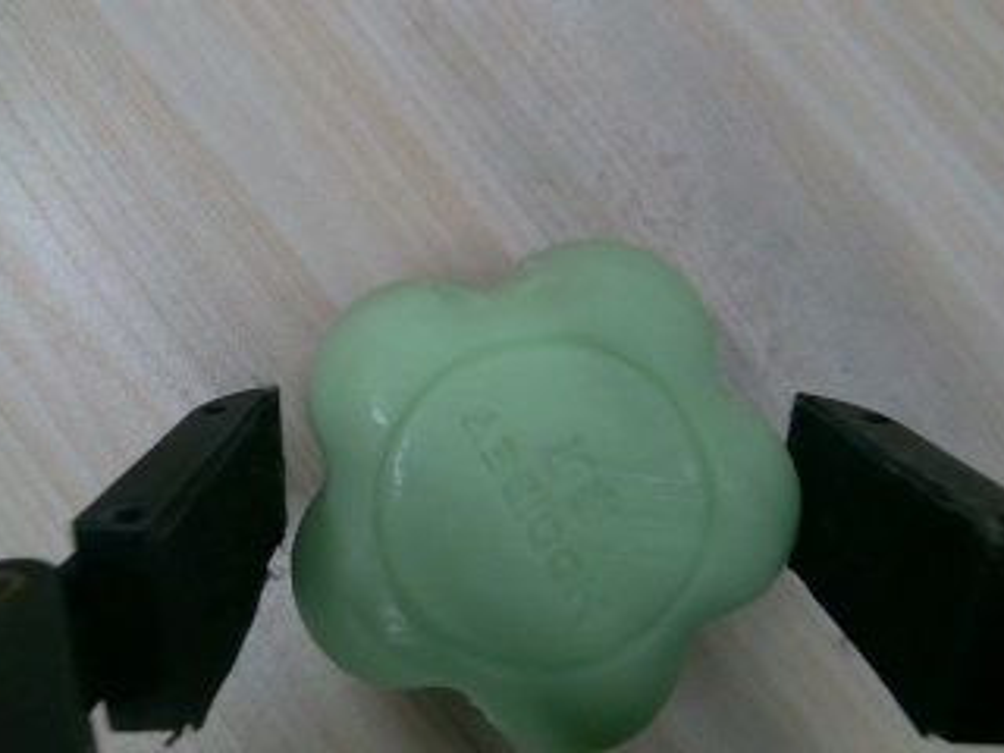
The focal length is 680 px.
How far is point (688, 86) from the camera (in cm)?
11.4
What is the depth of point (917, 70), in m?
0.115
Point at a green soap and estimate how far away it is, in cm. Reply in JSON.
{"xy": [550, 516], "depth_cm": 7.9}
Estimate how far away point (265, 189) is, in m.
0.113
